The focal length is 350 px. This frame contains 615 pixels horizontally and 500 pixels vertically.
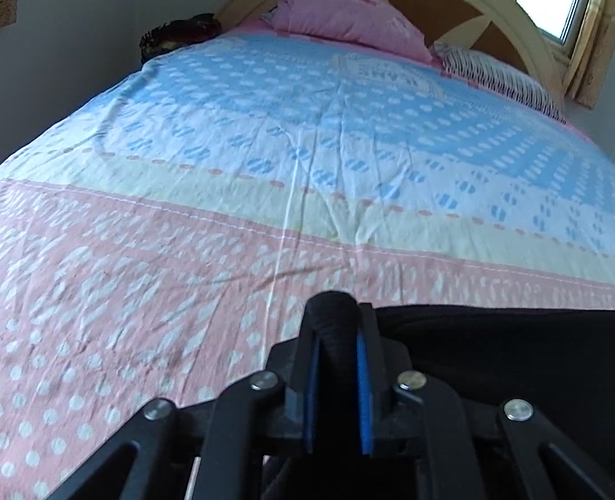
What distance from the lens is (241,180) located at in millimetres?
338

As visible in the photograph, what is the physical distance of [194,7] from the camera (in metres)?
1.385

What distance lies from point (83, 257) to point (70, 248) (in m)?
0.019

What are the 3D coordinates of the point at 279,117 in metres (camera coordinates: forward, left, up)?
(0.475, 0.042, 0.190)

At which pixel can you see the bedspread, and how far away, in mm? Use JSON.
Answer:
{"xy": [290, 190], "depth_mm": 343}

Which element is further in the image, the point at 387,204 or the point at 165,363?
the point at 387,204

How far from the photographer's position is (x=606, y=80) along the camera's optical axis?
1.301m

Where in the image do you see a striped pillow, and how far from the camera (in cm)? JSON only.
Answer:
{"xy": [495, 76], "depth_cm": 118.5}

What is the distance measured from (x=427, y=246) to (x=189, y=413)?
0.937 feet

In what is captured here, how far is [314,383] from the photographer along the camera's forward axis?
83mm

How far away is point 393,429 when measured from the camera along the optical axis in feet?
0.221

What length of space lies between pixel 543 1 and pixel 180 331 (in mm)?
2219

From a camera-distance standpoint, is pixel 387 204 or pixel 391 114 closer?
pixel 387 204

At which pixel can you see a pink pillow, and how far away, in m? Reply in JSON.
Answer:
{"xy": [348, 19], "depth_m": 1.029}

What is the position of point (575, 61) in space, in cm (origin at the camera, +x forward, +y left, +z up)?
(125.2, -144.1, 101.0)

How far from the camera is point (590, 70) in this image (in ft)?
4.097

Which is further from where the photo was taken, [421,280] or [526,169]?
[526,169]

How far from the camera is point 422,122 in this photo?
23.31 inches

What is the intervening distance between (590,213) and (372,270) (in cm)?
51.3

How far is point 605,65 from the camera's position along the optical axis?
1.195 m
